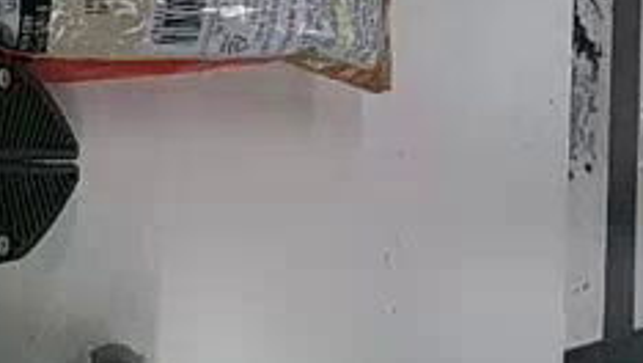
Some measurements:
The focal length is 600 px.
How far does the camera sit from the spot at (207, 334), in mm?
Looks like 249 mm.
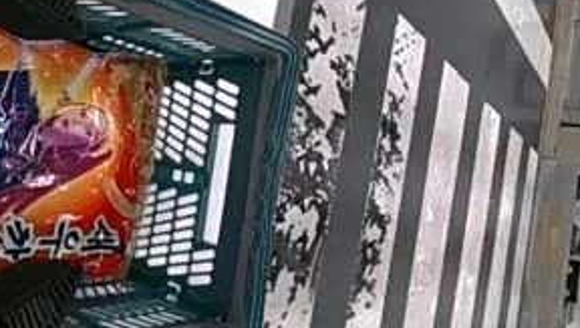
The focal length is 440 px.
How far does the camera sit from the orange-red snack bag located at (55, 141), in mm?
Looks like 252 mm.
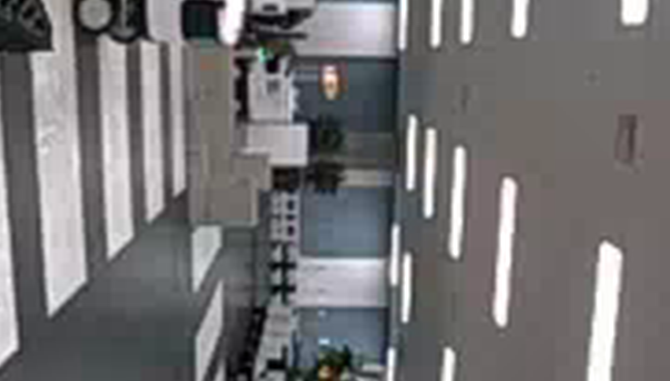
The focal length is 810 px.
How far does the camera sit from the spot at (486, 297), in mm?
Looks like 7226 mm.
